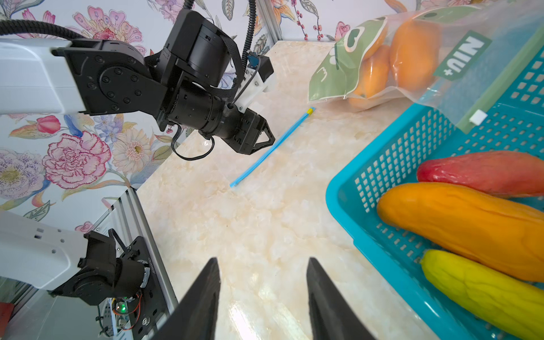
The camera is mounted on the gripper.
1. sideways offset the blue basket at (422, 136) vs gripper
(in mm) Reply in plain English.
Compared with the fingertips, the blue basket at (422, 136) sits off to the side by 212 millimetres to the right.
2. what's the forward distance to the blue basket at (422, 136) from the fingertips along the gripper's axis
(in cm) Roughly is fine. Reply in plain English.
For the fingertips to be even with the blue basket at (422, 136), the arm must advance 19 centimetres.
